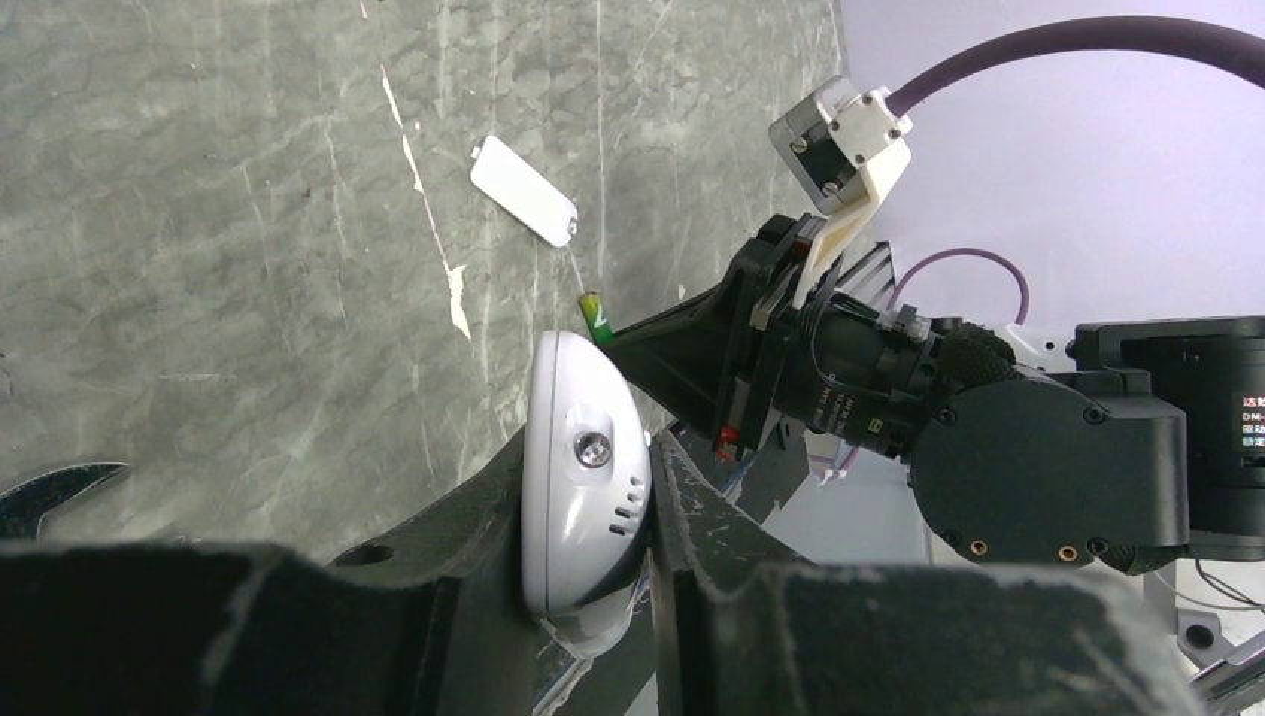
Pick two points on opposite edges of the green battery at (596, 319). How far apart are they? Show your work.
Physical span ≈ 2.7 cm
Endpoints: (586, 292), (605, 341)
Span in pixels = √((605 − 586)² + (341 − 292)²) = 53 px
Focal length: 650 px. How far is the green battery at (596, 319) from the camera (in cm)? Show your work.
Depth = focal length × physical span / span in pixels = 650 × 2.7 / 53 = 33.1 cm
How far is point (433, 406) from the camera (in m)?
0.268
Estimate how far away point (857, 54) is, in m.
0.714
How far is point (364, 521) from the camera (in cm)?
24.3
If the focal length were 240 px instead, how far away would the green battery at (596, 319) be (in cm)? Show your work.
Depth = focal length × physical span / span in pixels = 240 × 2.7 / 53 = 12.2 cm
